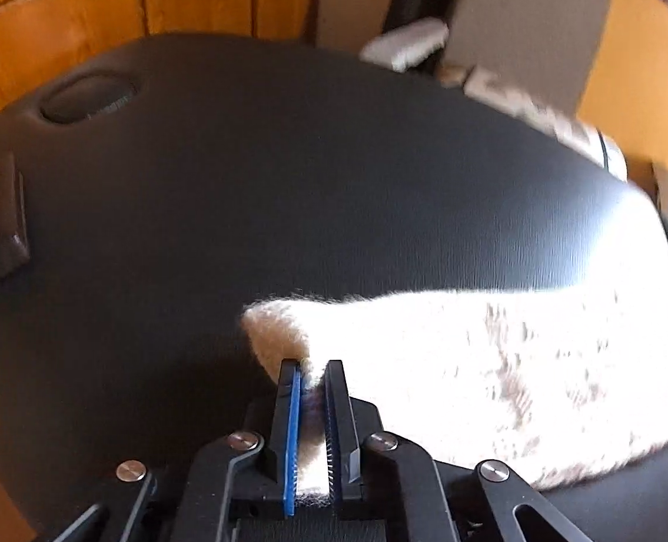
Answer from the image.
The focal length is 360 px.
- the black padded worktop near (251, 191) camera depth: 0.243 metres
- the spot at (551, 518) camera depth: 0.047 metres
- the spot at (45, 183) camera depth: 0.235 metres
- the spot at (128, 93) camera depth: 0.341 metres
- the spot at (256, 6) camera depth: 0.861 metres
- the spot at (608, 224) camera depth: 0.279 metres
